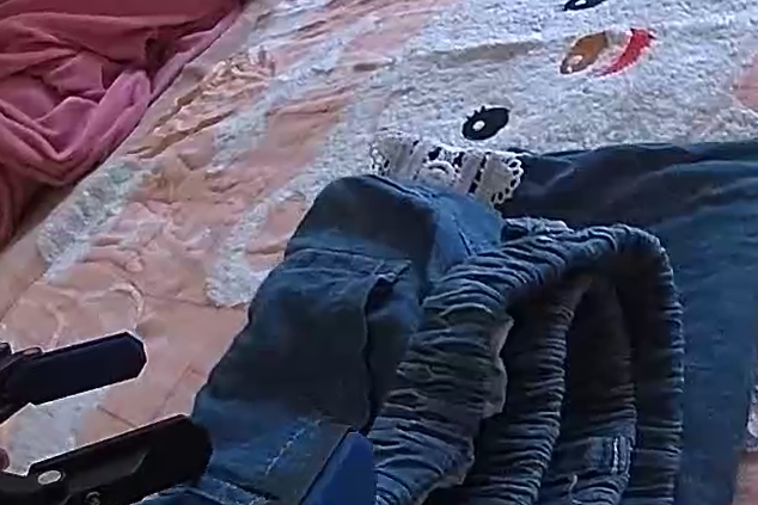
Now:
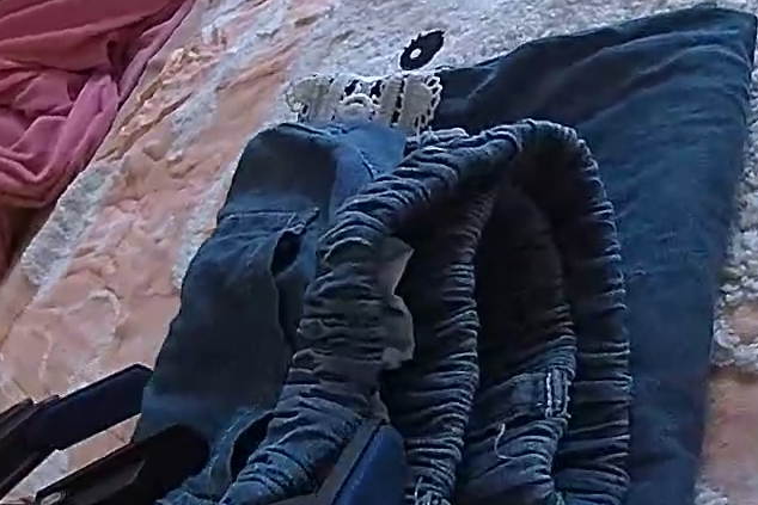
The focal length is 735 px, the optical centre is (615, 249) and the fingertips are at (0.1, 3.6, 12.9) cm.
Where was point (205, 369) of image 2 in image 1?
[271, 385]
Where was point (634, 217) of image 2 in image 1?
[689, 317]
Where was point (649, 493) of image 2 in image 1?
out of view
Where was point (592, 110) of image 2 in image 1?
[659, 217]
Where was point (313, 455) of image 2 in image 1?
[419, 480]
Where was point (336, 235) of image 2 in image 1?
[456, 298]
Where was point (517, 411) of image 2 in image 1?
[588, 466]
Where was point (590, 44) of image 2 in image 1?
[662, 158]
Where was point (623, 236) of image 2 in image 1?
[683, 333]
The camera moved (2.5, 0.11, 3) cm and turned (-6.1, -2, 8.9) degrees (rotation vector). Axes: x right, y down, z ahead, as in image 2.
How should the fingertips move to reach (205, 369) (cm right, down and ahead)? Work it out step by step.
In image 1: (271, 385)
Lens distortion: too large to triangulate
Depth by eye ≈ 18.5 cm
Right of the camera ≈ -11.8 cm
Down from the camera ≈ 3.5 cm
Offset = (right, down, depth) - fingertips = (-11.8, 3.5, 18.5) - (0.1, 3.6, 12.9) = (-11.9, -0.1, 5.6) cm
Would closing now pinch that exact spot? no
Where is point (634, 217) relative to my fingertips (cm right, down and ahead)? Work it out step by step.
In image 1: (689, 317)
Lens distortion: small
With the camera's turn undone = (689, 317) rotated by (6.1, 2, -8.9) degrees = (718, 225)
Disparity in x = 718 - 634 = 84 px
Pixels from centre = 718 - 615 = 103 px
Depth = (focal length * move right - pixels from centre * move ahead) / disparity = (735 * 2.5 - 103 * 3) / 84 = (1837.5 - 309) / 84 = 1528.5 / 84 = 18.2 cm
Right of the camera = (x - centre x) * depth / focal length = (634 - 615) * 18.2 / 735 = 0.5 cm
Down from the camera = (y - centre y) * depth / focal length = (217 - 249) * 18.2 / 735 = -0.8 cm
Offset = (right, down, depth) - fingertips = (0.5, -0.8, 18.2) - (0.1, 3.6, 12.9) = (0.4, -4.4, 5.3) cm
Would closing now pinch that exact spot? no
